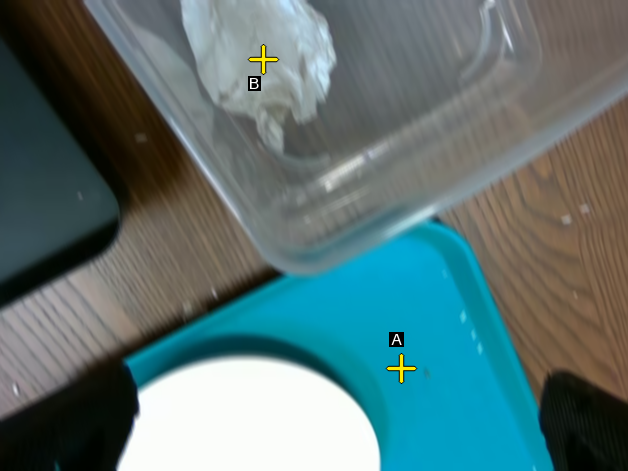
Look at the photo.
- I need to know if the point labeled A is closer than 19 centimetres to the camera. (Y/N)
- N.
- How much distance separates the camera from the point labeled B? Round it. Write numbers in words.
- Nineteen centimetres.
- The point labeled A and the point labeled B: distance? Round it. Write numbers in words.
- Twenty-two centimetres.
